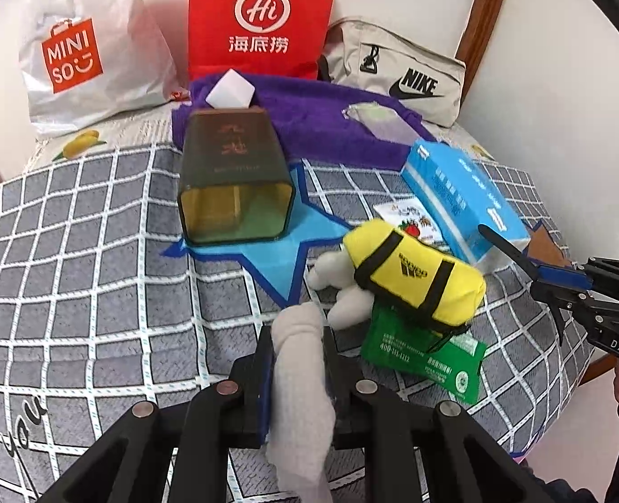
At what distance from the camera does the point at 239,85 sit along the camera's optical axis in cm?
31.7

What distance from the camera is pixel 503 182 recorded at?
0.408 metres

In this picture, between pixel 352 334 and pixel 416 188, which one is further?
pixel 416 188

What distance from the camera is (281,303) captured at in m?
0.189

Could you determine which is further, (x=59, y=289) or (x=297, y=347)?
(x=59, y=289)

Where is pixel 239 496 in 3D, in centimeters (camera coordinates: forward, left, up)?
(10.3, 3.6, -13.5)

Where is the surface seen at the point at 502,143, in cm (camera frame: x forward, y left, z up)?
(58.3, -53.5, 30.2)

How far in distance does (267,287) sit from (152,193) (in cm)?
13.5

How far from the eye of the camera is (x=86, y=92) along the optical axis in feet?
0.757

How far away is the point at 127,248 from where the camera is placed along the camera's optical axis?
0.590 feet

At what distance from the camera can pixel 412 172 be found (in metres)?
0.306

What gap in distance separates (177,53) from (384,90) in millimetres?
378

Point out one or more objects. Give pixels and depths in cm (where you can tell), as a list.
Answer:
- red paper bag (261,15)
- grey checked bed (74,293): 15.1 cm
- blue tissue pack (460,195): 24.1 cm

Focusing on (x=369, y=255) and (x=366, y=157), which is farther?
(x=366, y=157)

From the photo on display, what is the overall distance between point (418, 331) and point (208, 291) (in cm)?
14.8

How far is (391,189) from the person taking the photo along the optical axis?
0.308 metres

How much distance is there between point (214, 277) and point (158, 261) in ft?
0.151

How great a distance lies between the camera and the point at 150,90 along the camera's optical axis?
0.307m
